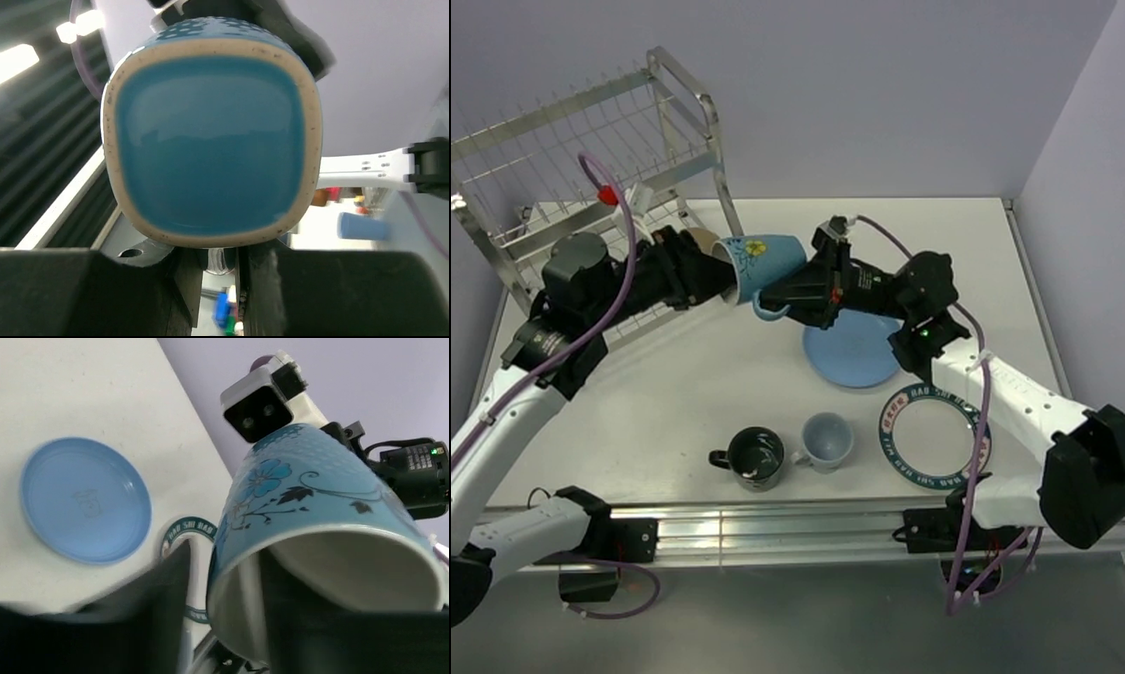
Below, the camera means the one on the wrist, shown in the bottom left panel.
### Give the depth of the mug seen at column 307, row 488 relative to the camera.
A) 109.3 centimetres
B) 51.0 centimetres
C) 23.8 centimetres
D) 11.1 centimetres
D

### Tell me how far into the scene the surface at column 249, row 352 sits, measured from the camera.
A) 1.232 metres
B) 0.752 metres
B

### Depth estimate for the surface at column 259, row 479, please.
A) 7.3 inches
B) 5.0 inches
B

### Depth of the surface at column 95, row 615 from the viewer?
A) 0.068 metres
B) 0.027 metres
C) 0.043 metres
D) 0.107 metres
A

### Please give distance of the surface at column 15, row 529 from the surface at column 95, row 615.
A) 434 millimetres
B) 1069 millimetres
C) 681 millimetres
A

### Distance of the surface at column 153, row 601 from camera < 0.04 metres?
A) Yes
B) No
B

